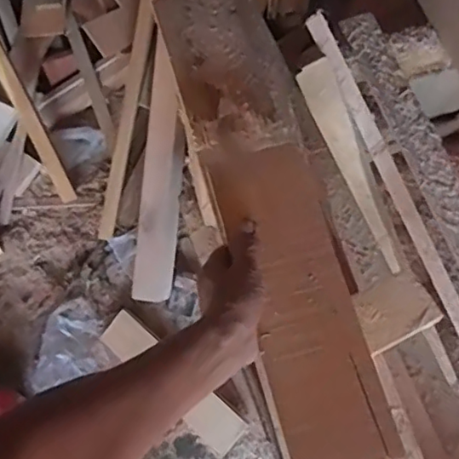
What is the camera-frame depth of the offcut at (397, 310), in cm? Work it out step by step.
Opposite edges: (363, 335), (432, 298)
True size across the view ≈ 8.6 cm
Size in pixels = √((432 - 363)² + (335 - 298)²) = 78 px
Focal length ≈ 600 px
Depth = focal length × true size / size in pixels = 600 × 8.6 / 78 = 66.2 cm
